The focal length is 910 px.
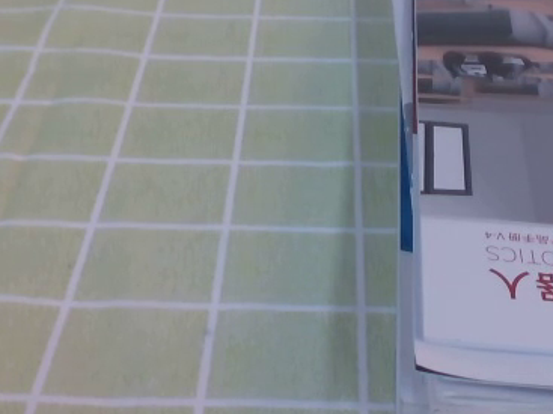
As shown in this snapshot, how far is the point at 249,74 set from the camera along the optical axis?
41.9cm

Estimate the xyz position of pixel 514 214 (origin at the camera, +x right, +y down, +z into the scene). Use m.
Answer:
(0.078, 0.002, 0.298)

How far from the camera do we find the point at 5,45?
1.483 ft

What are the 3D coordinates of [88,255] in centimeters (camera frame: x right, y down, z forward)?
(-6.8, 1.7, 33.6)

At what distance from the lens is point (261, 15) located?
0.46 metres

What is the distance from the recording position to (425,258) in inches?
11.13

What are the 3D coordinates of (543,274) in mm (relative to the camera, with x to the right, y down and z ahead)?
(82, 21, 277)

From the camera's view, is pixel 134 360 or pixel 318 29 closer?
pixel 134 360

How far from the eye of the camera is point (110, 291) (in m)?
0.32

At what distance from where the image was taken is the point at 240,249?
333mm

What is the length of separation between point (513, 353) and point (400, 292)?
5.3 cm

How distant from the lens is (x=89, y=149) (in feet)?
1.26

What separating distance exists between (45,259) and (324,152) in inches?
4.56

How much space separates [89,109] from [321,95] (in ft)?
0.33

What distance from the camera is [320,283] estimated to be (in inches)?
12.45

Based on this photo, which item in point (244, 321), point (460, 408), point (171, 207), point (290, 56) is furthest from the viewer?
point (290, 56)

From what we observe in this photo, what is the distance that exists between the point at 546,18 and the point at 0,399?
271mm

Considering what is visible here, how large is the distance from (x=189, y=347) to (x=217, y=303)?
0.066ft

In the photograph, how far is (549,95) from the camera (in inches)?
13.92

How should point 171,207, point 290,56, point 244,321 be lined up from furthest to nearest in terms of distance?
point 290,56 > point 171,207 > point 244,321

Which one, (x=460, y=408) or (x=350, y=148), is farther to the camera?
(x=350, y=148)

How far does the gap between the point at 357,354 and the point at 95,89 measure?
0.19 meters

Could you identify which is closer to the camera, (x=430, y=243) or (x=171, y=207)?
(x=430, y=243)
